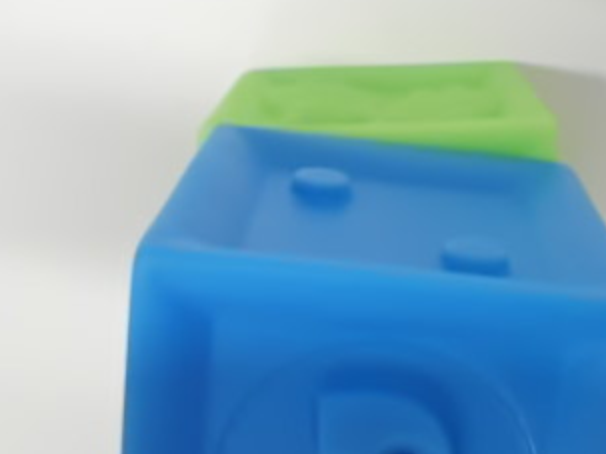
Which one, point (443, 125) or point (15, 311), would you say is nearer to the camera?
point (443, 125)

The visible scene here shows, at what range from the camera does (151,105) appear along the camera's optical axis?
0.204 metres

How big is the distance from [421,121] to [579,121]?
58 millimetres

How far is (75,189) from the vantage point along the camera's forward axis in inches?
8.33

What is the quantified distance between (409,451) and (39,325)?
0.437 feet

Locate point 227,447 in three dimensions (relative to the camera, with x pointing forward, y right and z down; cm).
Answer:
(10.8, -0.8, 2.3)

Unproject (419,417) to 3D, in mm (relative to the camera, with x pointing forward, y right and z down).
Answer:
(105, 12, 20)

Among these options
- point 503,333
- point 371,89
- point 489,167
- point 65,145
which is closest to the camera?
point 503,333

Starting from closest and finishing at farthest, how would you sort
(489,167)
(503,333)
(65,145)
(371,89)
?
1. (503,333)
2. (489,167)
3. (371,89)
4. (65,145)

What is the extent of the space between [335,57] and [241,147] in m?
0.063

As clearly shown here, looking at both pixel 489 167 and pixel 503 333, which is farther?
pixel 489 167

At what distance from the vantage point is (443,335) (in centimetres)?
10.2

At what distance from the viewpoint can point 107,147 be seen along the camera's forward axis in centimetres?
20.8

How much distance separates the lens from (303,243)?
0.108m

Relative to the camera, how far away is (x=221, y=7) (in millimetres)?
197

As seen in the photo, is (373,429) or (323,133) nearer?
(373,429)

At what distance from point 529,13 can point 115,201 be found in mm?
92

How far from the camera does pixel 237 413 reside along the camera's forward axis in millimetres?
107

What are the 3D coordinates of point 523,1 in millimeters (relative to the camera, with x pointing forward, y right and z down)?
(191, 42, -44)

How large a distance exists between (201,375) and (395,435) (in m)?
0.021

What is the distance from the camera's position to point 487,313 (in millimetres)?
101

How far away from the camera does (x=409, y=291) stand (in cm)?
10.1
